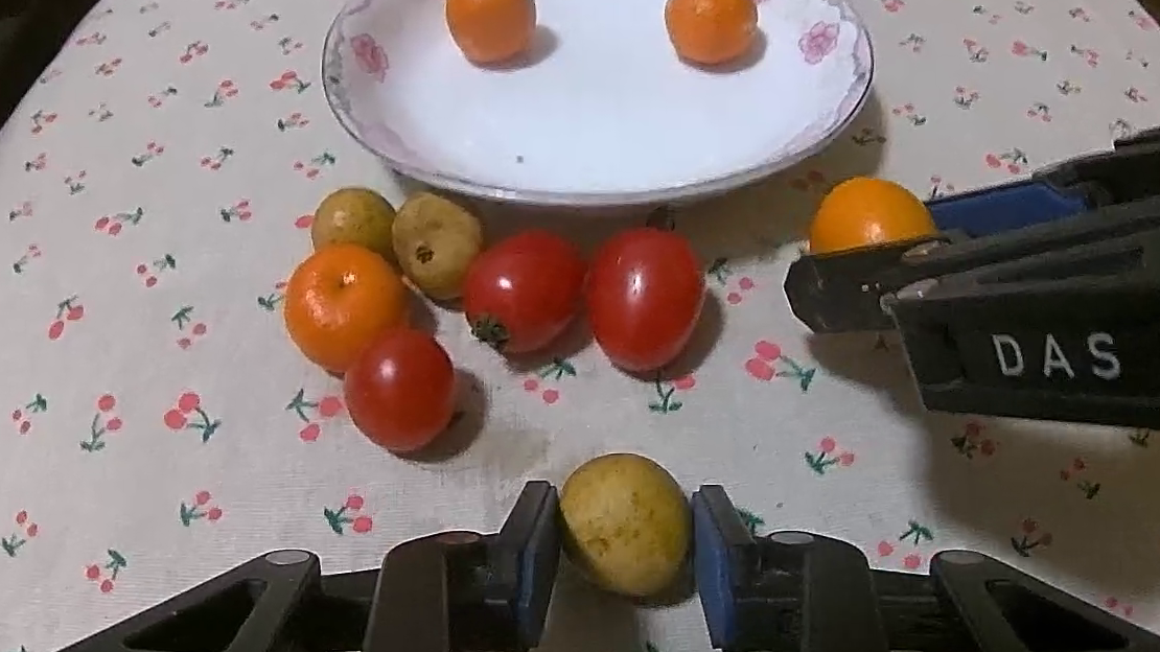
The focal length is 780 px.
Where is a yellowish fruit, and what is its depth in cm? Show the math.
Pixel: (623, 505)
Endpoints: (625, 453), (625, 595)
Size in the image = 595 - 453 = 142 px
Real size ≈ 2.8 cm
Distance = focal length · real size / size in the image = 780 · 2.8 / 142 = 15.4 cm
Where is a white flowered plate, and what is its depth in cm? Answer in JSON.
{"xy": [600, 118], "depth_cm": 25.6}
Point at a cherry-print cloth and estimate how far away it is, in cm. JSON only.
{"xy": [89, 415], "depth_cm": 18.3}
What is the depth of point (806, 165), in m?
0.254
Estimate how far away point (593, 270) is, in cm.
19.7
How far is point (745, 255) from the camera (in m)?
0.227
